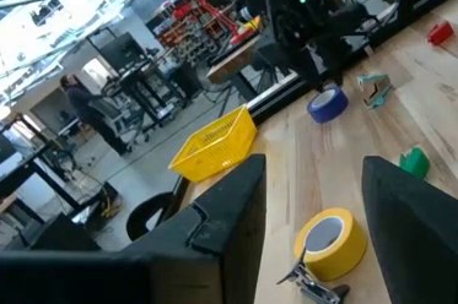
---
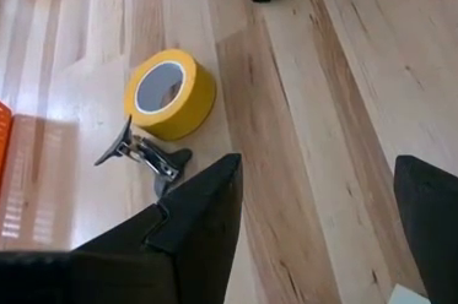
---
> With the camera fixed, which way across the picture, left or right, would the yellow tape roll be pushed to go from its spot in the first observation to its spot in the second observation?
Left
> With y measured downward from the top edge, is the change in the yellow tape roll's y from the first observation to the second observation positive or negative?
Negative
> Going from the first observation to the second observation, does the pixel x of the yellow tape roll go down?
Yes
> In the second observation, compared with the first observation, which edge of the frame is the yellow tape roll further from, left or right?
Right
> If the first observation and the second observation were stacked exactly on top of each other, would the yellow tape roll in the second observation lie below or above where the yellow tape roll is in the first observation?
Above
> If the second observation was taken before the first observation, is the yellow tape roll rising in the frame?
No
